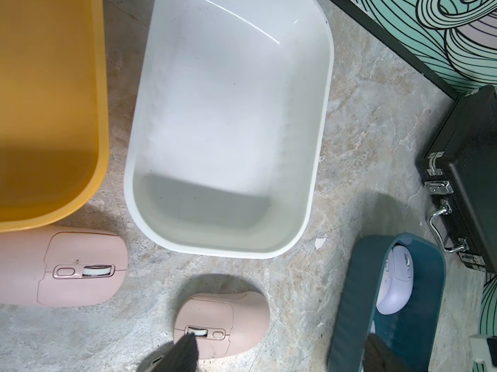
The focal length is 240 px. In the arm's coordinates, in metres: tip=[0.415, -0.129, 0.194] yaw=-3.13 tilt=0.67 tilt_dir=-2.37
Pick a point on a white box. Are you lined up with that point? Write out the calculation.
White box: at (219, 249)
Where the gripper would land if lowered straight down: (194, 253)
Offset right in the image ≈ 0.009 m
Offset up in the image ≈ 0.014 m
Image right, in the arm's axes = (cos(yaw), sin(yaw)) = (cos(-3.13), sin(-3.13)) = (-1.000, -0.012)
Image up, in the arm's axes = (-sin(yaw), cos(yaw)) = (0.012, -1.000)
Move = offset right × image right + offset up × image up = 0.009 × (-1.000, -0.012) + 0.014 × (0.012, -1.000) = (-0.009, -0.014) m
Goal = tip + move = (0.415, -0.129) + (-0.009, -0.014) = (0.406, -0.143) m
Distance to move = √((-0.009)² + (-0.014)²) = 0.017 m
Lined up (within 0.02 m)? 0.017 < 0.02, so yes
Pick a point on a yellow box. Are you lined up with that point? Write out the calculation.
Yellow box: at (15, 136)
Where the gripper would land if lowered straight down: (194, 253)
Offset right in the image ≈ -0.129 m
Offset up in the image ≈ 0.101 m
Image right, in the arm's axes = (cos(yaw), sin(yaw)) = (cos(-3.13), sin(-3.13)) = (-1.000, -0.012)
Image up, in the arm's axes = (-sin(yaw), cos(yaw)) = (0.012, -1.000)
Move = offset right × image right + offset up × image up = -0.129 × (-1.000, -0.012) + 0.101 × (0.012, -1.000) = (0.130, -0.099) m
Goal = tip + move = (0.415, -0.129) + (0.130, -0.099) = (0.545, -0.228) m
Distance to move = √(0.130² + (-0.099)²) = 0.163 m
Lined up (within 0.02 m)? 0.163 ≥ 0.02, so no
